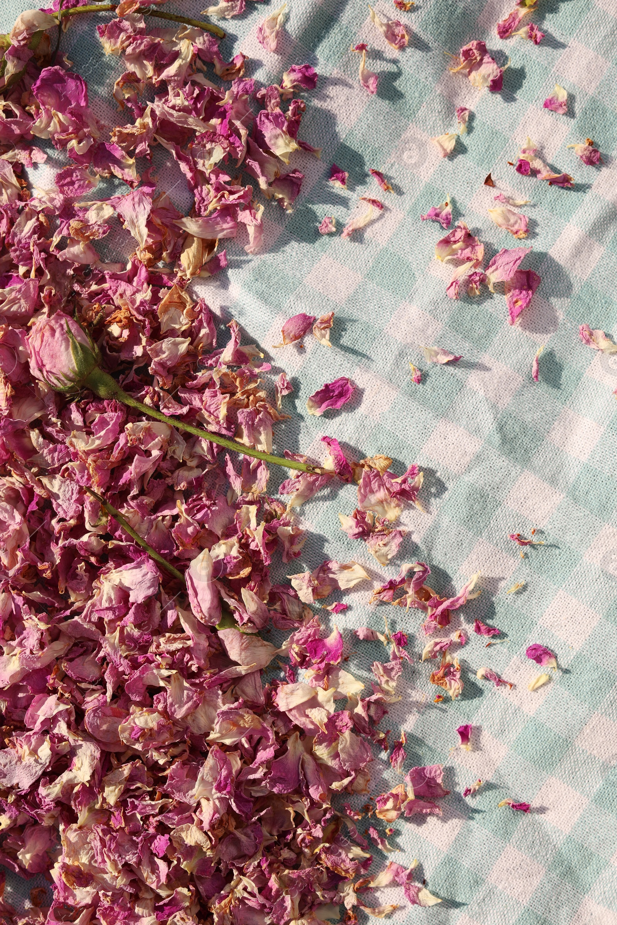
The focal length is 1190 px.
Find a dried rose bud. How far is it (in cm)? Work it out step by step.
Location: (61, 352)
Opposite edges: (42, 317), (79, 385)
Apparent size = √((79 - 42)² + (385 - 317)²) = 77 px
Real size ≈ 2.5 cm
Depth = focal length · real size / apparent size = 1190 · 2.5 / 77 = 38.6 cm
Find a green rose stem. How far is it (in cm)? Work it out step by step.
Location: (120, 395)
Opposite edges: (83, 380), (324, 473)
Apparent size = √((324 - 83)² + (473 - 380)²) = 258 px
Real size ≈ 8.6 cm
Depth = focal length · real size / apparent size = 1190 · 8.6 / 258 = 39.7 cm
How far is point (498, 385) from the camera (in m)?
0.420
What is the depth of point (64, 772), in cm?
40.4
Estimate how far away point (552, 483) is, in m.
0.420
